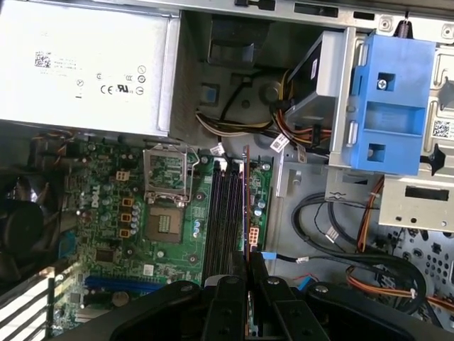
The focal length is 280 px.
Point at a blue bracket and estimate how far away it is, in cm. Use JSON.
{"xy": [391, 85], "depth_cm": 17.2}
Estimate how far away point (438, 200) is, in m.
0.18
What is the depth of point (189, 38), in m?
0.21
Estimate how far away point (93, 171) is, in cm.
32.6
